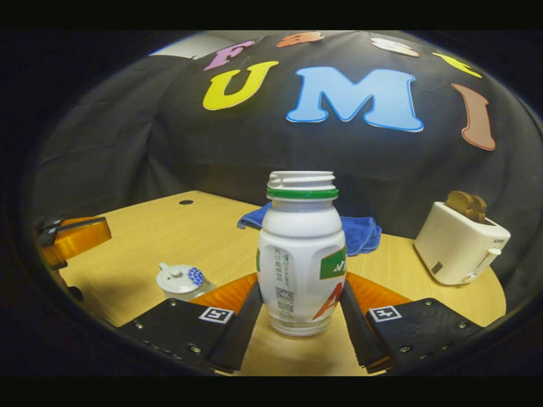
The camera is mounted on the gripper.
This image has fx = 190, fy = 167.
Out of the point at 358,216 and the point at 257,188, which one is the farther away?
The point at 257,188.
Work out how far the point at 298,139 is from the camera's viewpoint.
19.1 in.
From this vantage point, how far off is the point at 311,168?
19.0 in.
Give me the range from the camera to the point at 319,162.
18.6 in.
